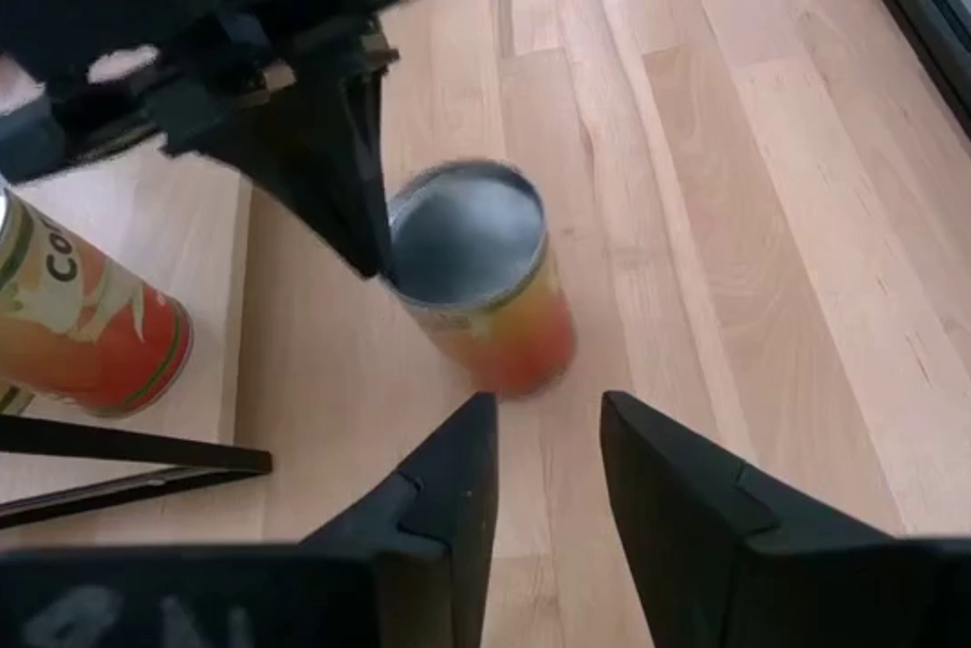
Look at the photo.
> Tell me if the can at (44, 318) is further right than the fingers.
No.
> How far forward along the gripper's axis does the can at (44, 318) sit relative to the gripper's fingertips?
10.7 cm.
